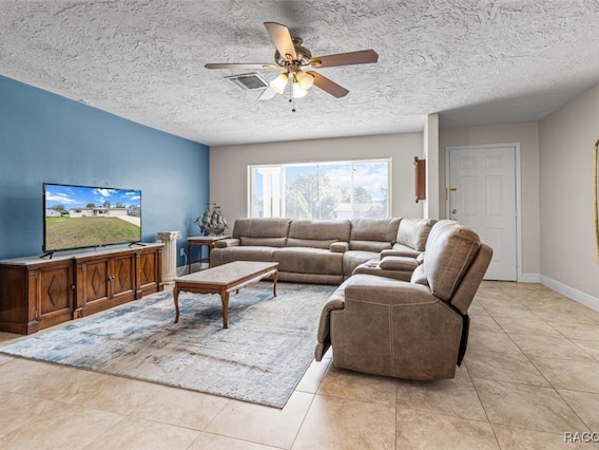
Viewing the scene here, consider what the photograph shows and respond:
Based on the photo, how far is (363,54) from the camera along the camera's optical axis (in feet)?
6.77

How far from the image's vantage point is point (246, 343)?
2.48m

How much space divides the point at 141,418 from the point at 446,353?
1689 millimetres

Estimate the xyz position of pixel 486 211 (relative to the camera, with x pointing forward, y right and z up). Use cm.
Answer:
(484, 299, 21)

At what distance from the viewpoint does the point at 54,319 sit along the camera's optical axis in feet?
9.73

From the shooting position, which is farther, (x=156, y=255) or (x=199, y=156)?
(x=199, y=156)

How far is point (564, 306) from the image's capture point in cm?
345

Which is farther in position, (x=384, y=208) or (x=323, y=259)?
(x=384, y=208)

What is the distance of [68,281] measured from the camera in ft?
10.2

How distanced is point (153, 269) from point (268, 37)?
326 cm

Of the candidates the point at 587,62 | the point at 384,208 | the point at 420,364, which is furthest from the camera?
the point at 384,208

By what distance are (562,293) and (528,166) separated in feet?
6.33

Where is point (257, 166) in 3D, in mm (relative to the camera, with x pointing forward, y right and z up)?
(6141, -828, 1171)

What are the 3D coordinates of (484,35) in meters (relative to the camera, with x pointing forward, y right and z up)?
(2.31, 1.41, 1.44)

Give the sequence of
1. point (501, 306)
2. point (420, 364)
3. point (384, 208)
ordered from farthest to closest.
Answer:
1. point (384, 208)
2. point (501, 306)
3. point (420, 364)

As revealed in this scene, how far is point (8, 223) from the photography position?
3023mm

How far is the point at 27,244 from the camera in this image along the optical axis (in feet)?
10.5

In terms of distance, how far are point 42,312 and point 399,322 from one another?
10.3 feet

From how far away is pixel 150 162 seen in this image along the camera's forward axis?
4796 millimetres

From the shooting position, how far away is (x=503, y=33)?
89.6 inches

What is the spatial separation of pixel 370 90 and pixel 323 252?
7.70 ft

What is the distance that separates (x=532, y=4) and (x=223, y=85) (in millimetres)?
2632
